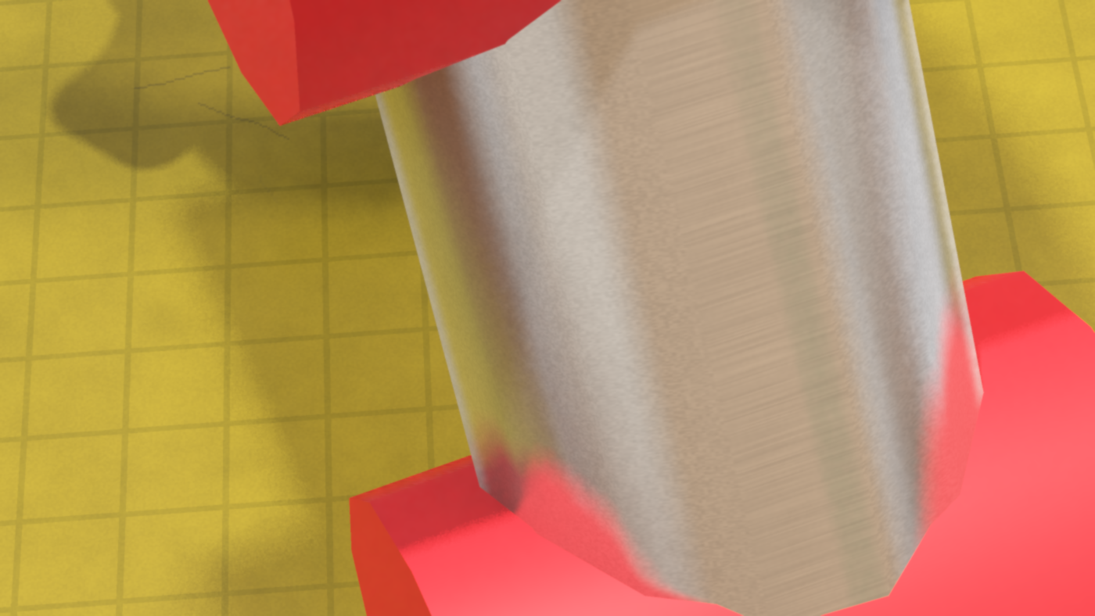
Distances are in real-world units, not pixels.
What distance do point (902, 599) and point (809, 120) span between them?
0.079 meters

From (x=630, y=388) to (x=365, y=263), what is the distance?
0.351 m

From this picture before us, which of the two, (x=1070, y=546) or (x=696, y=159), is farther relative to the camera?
(x=1070, y=546)

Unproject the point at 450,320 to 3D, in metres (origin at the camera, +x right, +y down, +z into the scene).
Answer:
(-0.015, 0.002, 0.484)

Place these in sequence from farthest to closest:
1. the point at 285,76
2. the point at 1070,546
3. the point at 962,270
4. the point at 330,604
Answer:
the point at 962,270 → the point at 330,604 → the point at 1070,546 → the point at 285,76

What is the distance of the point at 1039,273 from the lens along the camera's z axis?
2.614ft

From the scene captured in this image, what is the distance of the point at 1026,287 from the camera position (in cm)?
52.3

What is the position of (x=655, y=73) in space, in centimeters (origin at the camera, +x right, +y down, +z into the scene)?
(1.5, -3.3, 44.2)

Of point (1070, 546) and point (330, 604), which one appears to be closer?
point (1070, 546)

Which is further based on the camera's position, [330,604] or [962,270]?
[962,270]

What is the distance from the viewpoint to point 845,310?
46.4 centimetres

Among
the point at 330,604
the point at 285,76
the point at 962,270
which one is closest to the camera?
the point at 285,76

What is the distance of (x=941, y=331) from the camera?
18.99 inches

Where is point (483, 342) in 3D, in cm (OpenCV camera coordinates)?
(-1.0, 0.5, 47.5)

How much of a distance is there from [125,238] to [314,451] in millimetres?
87

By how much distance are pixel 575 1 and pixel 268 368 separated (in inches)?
14.31

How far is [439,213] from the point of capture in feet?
1.543

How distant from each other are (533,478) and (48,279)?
13.94 inches

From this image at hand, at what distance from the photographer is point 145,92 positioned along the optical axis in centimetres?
85.0

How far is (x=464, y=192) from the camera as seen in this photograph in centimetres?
46.2

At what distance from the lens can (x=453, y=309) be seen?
481mm

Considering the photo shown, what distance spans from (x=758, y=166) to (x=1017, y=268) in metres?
0.359

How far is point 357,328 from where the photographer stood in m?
0.796
